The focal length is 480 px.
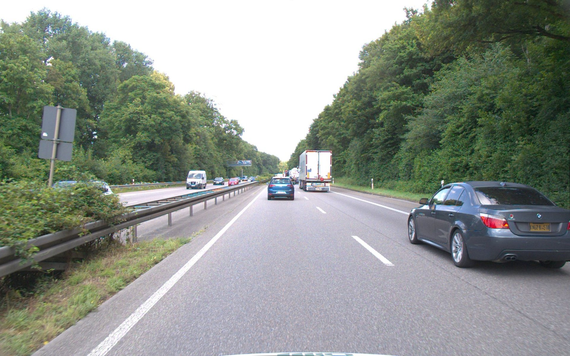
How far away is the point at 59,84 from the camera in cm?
7774

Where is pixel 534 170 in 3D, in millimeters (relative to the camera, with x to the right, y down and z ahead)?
(10946, -185, 21398)

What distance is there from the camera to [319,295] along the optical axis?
6258 millimetres

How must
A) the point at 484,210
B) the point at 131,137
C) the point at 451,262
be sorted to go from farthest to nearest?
the point at 131,137
the point at 451,262
the point at 484,210

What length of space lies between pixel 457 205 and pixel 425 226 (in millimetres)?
1328

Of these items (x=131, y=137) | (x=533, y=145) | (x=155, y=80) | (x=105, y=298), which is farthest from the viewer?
(x=155, y=80)

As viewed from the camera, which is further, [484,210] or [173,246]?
[173,246]

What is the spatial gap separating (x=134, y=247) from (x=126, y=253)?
1130 millimetres

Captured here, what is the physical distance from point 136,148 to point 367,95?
1401 inches

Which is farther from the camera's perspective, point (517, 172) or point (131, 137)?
point (131, 137)

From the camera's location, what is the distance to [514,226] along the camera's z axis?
674cm

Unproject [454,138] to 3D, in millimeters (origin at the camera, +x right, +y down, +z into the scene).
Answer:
(10664, -2268, 30910)

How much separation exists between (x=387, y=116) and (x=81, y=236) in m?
41.4

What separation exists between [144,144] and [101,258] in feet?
213

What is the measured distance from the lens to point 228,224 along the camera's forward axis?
1481 cm

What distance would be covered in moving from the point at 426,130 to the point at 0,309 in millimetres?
32332

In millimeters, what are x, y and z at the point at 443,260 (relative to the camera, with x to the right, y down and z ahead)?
(2820, 1486, 8757)

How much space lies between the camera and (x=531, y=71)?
1081 inches

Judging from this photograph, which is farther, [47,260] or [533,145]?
[533,145]

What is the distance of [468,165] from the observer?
29605mm

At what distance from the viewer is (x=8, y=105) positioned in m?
68.1

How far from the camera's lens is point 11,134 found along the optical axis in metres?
64.9

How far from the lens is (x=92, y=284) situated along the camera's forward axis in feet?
20.2
